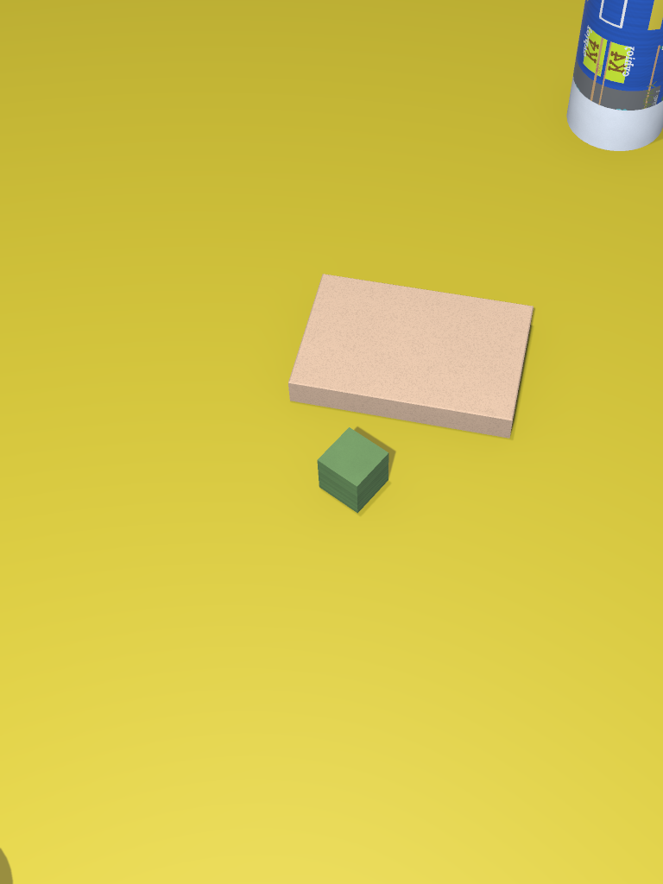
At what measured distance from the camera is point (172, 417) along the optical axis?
0.814 meters

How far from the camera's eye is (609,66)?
885mm

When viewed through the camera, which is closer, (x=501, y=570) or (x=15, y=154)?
(x=501, y=570)

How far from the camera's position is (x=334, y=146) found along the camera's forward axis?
95.7 centimetres

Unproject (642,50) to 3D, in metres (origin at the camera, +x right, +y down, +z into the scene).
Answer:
(0.222, -0.279, 0.866)

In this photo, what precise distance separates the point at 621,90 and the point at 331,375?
31.8 centimetres

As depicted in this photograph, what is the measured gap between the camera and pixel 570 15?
1.040m

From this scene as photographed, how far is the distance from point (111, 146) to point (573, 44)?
1.292ft

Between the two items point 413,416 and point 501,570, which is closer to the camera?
point 501,570

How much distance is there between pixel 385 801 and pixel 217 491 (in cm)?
22.6

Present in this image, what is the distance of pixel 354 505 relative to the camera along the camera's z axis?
0.762 meters

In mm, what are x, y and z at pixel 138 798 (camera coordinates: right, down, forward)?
(-106, 196, 668)

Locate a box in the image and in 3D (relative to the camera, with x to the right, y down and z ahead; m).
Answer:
(413, 355), at (0.054, -0.058, 0.810)

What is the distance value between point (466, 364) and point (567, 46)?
0.369m

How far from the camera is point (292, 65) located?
39.94 inches

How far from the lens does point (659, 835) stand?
25.51 inches

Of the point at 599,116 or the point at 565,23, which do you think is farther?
the point at 565,23

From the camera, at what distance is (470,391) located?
0.791 m
